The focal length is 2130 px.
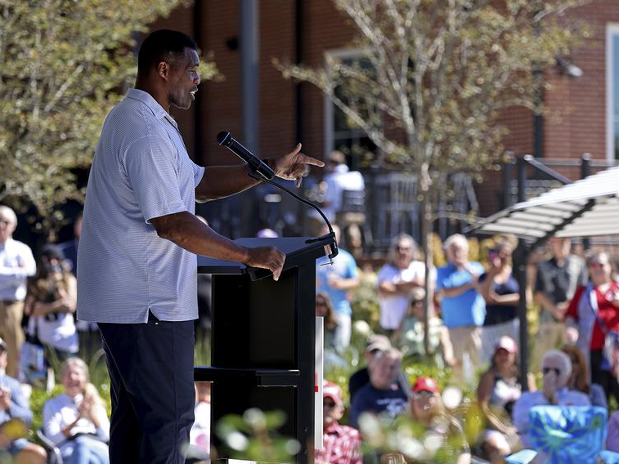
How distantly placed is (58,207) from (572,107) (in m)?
6.44

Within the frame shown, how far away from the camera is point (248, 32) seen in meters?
25.4

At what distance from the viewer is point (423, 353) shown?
19.0 metres

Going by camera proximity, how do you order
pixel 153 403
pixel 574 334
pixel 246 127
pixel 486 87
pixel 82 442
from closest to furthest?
pixel 153 403, pixel 82 442, pixel 574 334, pixel 486 87, pixel 246 127

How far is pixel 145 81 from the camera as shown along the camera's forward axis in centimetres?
674

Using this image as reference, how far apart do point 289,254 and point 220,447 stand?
0.64 metres

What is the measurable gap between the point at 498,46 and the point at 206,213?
675 cm

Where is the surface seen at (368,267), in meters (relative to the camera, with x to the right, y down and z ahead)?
(0.68, 0.41, 24.49)

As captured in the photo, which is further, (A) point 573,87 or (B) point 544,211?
(A) point 573,87

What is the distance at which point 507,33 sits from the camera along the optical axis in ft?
71.8

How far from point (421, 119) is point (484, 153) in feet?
3.88

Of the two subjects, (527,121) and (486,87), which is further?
(527,121)

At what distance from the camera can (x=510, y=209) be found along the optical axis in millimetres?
14396

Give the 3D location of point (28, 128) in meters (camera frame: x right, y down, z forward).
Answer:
(-2.25, -0.83, 17.08)

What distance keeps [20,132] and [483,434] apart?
5.78 meters

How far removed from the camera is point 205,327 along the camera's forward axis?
60.4 feet

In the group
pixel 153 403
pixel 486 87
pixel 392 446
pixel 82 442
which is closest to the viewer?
pixel 392 446

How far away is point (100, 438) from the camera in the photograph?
13.3 metres

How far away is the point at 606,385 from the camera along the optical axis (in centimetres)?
1694

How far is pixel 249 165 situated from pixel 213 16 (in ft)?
90.2

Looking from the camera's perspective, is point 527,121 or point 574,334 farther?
point 527,121

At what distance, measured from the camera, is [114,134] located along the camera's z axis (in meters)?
6.55

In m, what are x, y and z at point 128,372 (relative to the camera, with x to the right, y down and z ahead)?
(-0.54, 0.42, 6.36)
